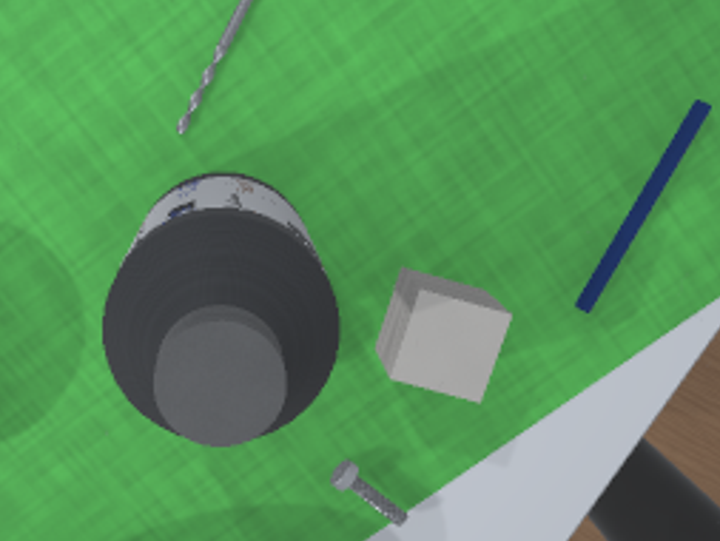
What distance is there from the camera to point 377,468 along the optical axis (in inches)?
13.87

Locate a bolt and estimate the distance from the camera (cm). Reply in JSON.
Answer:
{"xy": [365, 491], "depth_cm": 34.5}

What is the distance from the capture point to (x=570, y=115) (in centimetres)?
33.1

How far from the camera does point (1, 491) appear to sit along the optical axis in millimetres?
333

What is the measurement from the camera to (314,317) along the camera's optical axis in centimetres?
23.1

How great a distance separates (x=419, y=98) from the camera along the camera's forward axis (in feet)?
1.055

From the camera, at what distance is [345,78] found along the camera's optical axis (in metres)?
0.316

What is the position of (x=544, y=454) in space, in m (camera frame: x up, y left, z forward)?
(-0.070, -0.070, 0.361)

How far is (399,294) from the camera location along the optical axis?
326mm

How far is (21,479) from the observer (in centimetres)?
33.3

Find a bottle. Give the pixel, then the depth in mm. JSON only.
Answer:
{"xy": [226, 311], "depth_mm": 204}

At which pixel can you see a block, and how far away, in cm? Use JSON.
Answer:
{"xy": [442, 334], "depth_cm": 30.8}
